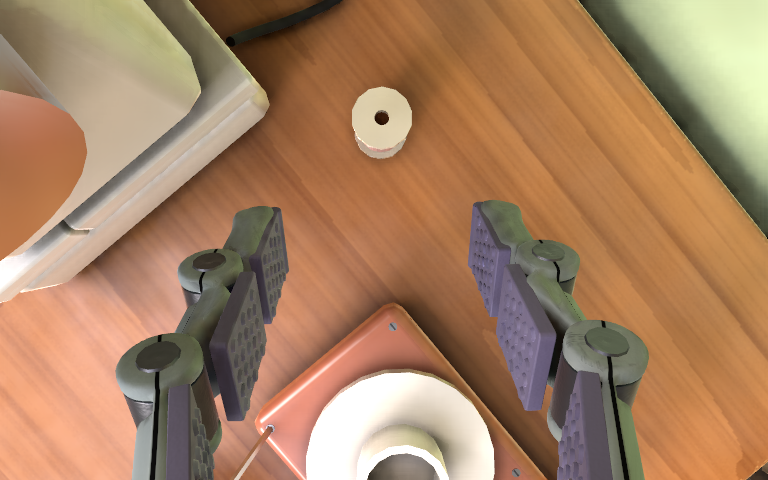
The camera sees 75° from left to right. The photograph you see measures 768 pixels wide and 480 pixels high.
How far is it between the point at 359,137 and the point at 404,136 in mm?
24

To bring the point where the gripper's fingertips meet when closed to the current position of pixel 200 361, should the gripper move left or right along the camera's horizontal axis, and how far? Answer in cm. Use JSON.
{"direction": "left", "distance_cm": 3.3}

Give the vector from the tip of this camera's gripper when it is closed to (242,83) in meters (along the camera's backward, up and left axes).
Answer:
(-0.096, 0.081, 0.065)

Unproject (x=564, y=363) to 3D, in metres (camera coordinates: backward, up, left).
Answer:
(-0.096, -0.024, -0.035)

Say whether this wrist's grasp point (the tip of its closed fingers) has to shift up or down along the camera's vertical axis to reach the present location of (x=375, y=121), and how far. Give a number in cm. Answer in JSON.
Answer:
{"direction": "up", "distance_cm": 6.9}

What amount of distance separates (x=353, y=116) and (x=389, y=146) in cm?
2.4

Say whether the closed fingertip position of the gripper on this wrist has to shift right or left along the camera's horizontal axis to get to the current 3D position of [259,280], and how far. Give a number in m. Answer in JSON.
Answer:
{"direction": "left", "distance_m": 0.030}

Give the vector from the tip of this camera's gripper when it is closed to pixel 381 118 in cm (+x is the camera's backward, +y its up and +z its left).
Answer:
(-12.7, 7.2, 0.0)

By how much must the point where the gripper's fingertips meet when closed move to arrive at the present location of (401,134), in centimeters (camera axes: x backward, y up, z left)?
(-12.2, 6.2, -1.0)

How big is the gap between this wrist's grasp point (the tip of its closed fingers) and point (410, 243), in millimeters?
172

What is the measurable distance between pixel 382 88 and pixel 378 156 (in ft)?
0.167

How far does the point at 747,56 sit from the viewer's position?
26.2 centimetres

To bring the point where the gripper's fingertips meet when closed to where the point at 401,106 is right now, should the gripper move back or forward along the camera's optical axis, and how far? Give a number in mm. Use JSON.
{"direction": "forward", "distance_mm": 122}

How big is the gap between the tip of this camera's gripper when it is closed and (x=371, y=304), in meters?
0.175

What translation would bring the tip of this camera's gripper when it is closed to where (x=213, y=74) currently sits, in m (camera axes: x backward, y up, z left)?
(-0.096, 0.085, 0.079)

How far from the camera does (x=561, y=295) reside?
0.110 meters

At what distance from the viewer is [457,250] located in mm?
311

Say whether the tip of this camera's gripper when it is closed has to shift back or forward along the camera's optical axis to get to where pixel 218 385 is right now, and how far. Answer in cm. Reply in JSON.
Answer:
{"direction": "back", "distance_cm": 3.8}

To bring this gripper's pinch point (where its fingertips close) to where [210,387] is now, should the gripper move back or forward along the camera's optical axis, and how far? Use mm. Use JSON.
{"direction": "back", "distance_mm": 40}

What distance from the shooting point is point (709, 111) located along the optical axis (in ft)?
1.028
